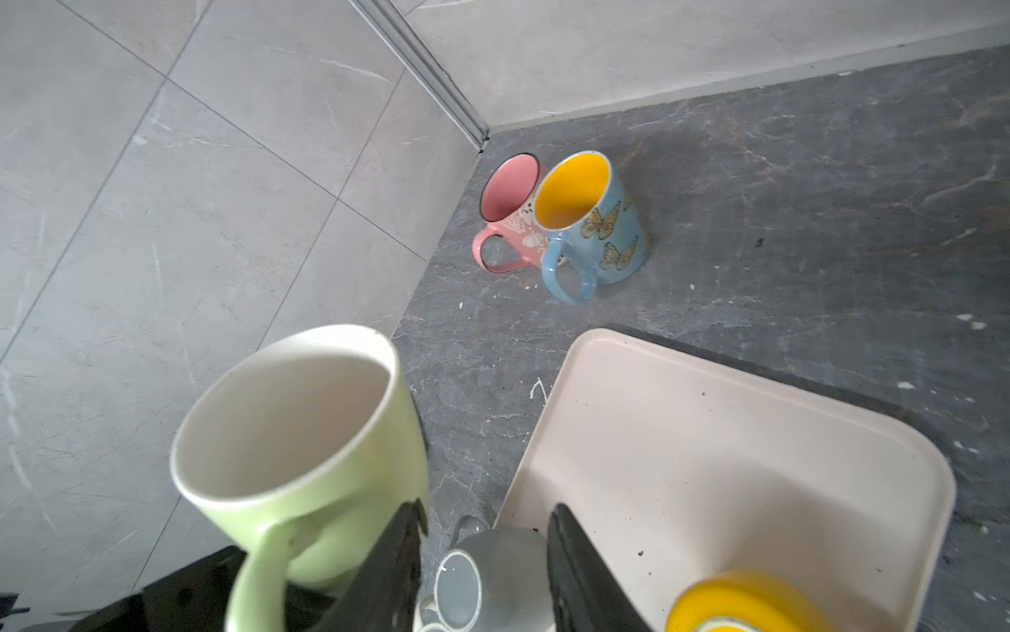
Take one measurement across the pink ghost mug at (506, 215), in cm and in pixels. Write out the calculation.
Physical span ≈ 15.0 cm
Edge pixels: (502, 163), (512, 269)
Span in the image = √((512 − 502)² + (269 − 163)²) = 106 px
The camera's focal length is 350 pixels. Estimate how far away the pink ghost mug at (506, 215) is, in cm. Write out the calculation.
Depth = focal length × physical span / span in the image = 350 × 15.0 / 106 = 49.5 cm
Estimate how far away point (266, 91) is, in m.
0.542
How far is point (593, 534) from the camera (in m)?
0.325
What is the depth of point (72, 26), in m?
0.414
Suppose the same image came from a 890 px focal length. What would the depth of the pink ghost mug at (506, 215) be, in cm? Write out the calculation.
Depth = focal length × physical span / span in the image = 890 × 15.0 / 106 = 125.9 cm
